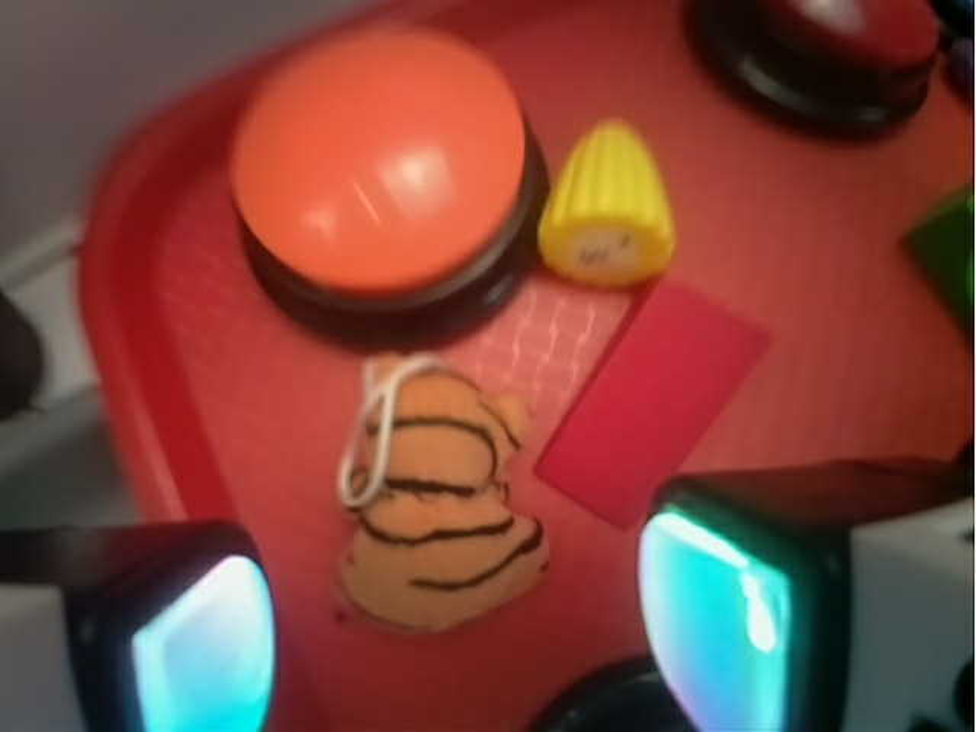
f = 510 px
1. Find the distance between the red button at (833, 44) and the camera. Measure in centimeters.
Approximately 12.3 centimeters
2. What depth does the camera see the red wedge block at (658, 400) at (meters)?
Approximately 0.122 meters
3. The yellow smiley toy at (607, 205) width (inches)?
Approximately 1.3 inches
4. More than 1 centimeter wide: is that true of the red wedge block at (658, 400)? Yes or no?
Yes
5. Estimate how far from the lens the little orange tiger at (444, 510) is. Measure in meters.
Approximately 0.106 meters
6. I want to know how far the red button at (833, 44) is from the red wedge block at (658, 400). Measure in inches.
Approximately 4.3 inches
